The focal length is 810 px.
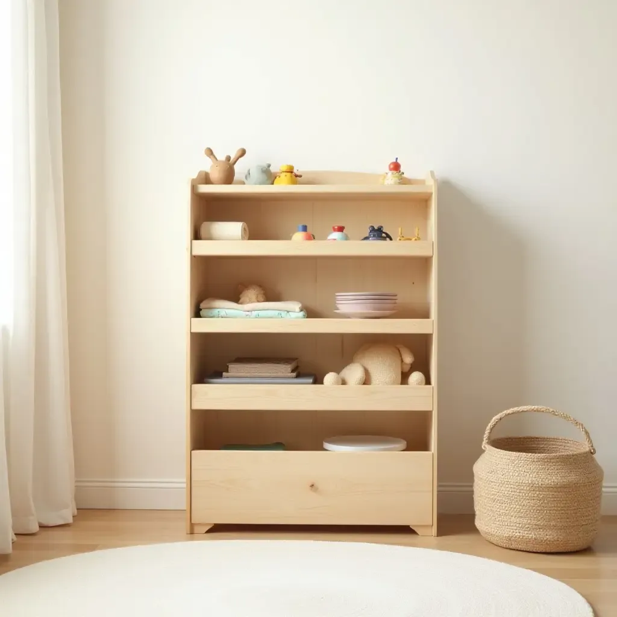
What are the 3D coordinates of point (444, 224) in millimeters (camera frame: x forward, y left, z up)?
(3012, -506, 312)

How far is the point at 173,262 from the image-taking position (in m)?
3.05

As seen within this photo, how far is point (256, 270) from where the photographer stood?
303cm

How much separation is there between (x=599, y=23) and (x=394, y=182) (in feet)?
3.21

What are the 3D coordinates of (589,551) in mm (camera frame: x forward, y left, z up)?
(2523, -874, -756)

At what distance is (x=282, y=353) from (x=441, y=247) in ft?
2.33

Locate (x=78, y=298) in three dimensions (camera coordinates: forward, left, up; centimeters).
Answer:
(307, 87, 4)

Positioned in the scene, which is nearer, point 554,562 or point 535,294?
point 554,562

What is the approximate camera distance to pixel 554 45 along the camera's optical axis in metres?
2.97

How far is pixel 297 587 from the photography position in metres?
2.11

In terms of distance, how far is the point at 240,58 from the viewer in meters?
3.03

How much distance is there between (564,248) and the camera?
2.99 metres

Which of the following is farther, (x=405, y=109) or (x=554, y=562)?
(x=405, y=109)

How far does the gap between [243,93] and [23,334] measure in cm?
118

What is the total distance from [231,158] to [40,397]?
1.10 meters

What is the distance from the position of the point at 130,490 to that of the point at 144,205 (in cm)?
107

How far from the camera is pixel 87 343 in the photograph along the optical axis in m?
3.07

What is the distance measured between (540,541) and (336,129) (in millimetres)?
1595

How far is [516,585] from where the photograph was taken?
7.03ft

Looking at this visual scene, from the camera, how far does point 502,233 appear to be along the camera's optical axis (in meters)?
3.00
